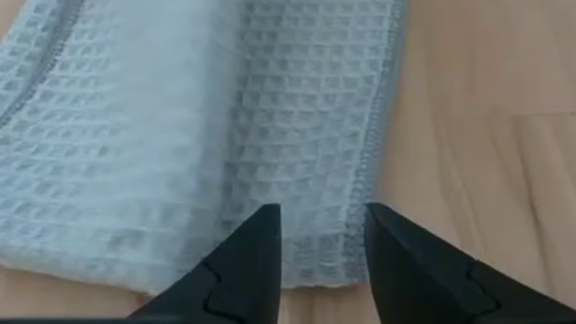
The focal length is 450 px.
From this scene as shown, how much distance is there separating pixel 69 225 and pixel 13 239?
0.018m

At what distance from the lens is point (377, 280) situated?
0.097 metres

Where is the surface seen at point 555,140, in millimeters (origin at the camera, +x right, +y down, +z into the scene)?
(86, -7, 145)

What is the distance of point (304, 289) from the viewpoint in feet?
0.438

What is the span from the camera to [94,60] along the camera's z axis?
0.554ft

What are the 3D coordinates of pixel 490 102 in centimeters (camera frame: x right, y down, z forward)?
(7.0, -2.0, 15.5)

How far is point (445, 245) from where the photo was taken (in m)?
0.082

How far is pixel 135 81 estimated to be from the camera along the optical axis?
15.5 centimetres

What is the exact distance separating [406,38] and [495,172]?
6.3 cm

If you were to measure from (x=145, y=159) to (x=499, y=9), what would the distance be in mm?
144

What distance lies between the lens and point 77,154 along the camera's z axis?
0.149 m

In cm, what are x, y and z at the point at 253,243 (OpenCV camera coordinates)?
(-0.6, 1.5, 8.2)

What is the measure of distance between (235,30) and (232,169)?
0.053 metres

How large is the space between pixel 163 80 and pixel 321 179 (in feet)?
0.203

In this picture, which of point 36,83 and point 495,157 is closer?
point 495,157

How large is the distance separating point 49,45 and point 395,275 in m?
0.162

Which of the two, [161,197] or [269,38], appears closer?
[161,197]

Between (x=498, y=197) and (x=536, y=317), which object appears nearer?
(x=536, y=317)

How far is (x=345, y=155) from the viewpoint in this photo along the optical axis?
5.72 inches

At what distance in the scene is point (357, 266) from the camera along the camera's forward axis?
0.428ft

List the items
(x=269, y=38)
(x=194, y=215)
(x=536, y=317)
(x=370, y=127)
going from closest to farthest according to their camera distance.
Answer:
1. (x=536, y=317)
2. (x=194, y=215)
3. (x=370, y=127)
4. (x=269, y=38)

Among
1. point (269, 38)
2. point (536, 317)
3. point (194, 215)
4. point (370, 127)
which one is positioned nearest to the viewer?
point (536, 317)

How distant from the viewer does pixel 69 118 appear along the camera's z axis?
0.159 m
